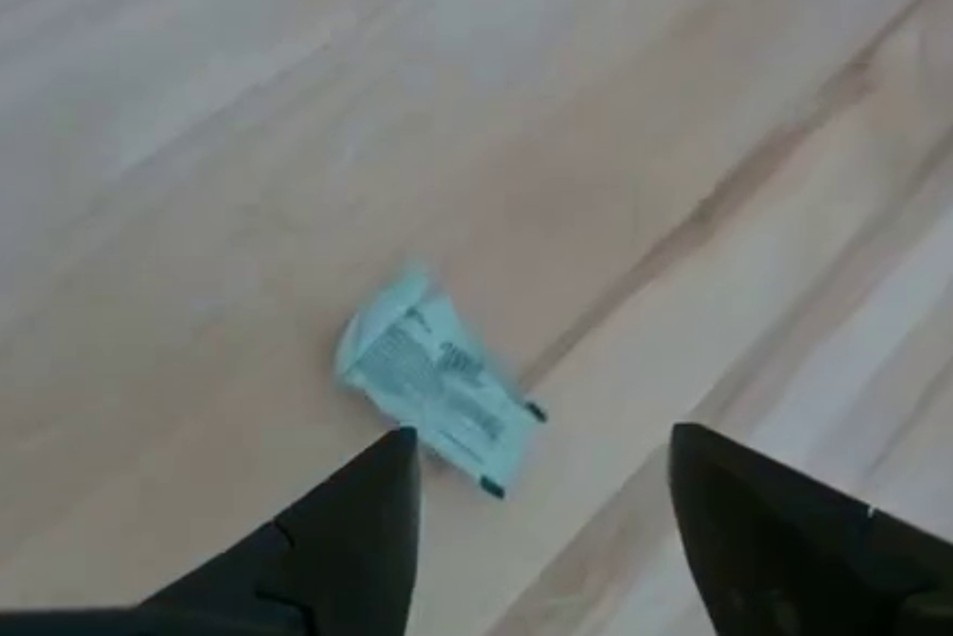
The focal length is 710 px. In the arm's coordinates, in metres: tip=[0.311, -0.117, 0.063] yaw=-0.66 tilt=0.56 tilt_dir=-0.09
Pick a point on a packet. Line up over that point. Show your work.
Packet: at (436, 379)
Going straight down, the gripper lands at: (383, 389)
Offset right in the image ≈ 0.014 m
Offset up in the image ≈ 0.002 m
Image right, in the arm's axes = (cos(yaw), sin(yaw)) = (cos(-0.66), sin(-0.66)) = (0.790, -0.613)
Image up, in the arm's axes = (-sin(yaw), cos(yaw)) = (0.613, 0.790)
Move = offset right × image right + offset up × image up = 0.014 × (0.790, -0.613) + 0.002 × (0.613, 0.790) = (0.012, -0.007) m
Target = tip + move = (0.311, -0.117) + (0.012, -0.007) = (0.323, -0.124) m
Length of the move = √(0.012² + (-0.007)²) = 0.014 m
Lined up to begin with (within 0.02 m)? 0.014 < 0.02, so yes
